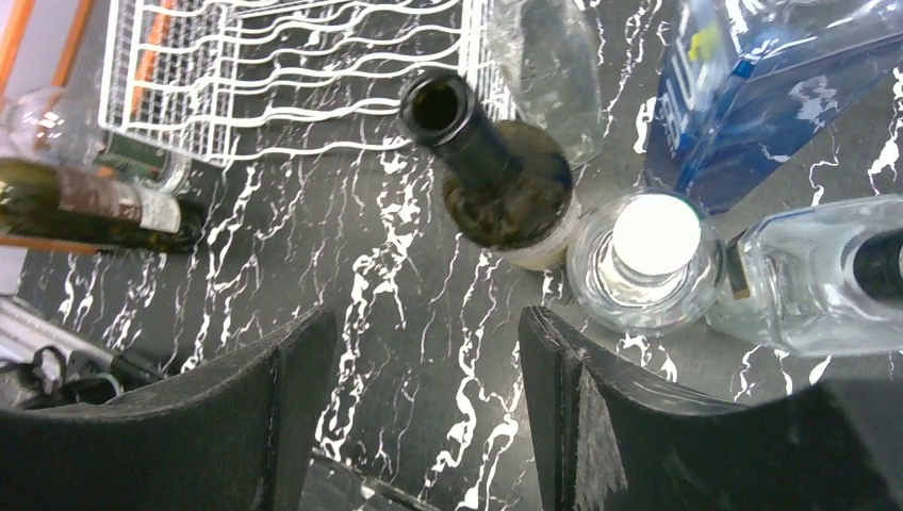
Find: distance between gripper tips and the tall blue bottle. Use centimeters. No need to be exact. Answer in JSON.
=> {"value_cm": 13}
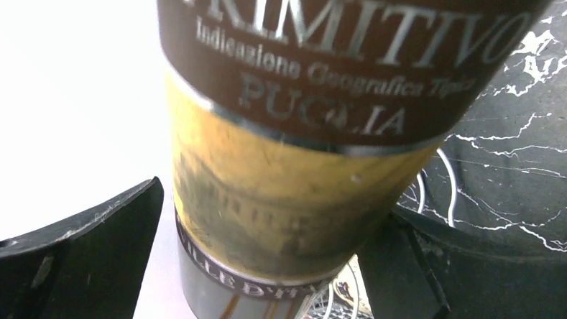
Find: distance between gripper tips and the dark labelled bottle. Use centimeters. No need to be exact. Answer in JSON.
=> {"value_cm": 11}
